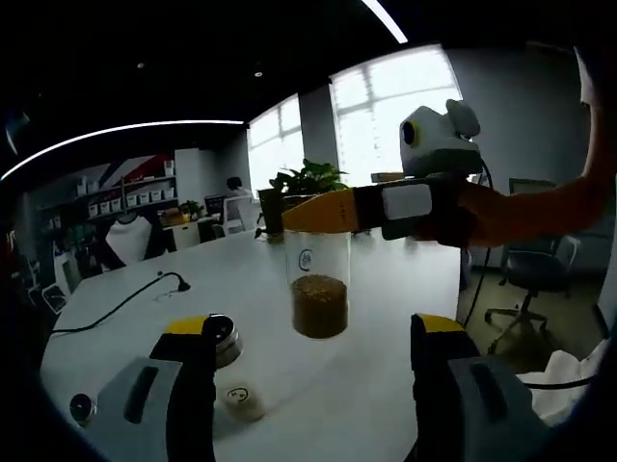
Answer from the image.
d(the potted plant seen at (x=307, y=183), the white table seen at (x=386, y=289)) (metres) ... 0.619
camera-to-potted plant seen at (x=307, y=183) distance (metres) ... 0.886
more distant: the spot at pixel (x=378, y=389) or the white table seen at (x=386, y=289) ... white table seen at (x=386, y=289)
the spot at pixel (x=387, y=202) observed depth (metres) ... 0.117
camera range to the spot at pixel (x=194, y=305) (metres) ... 0.381
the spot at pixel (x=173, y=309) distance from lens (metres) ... 0.357
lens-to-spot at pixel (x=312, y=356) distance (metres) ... 0.238
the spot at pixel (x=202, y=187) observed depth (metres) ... 4.483
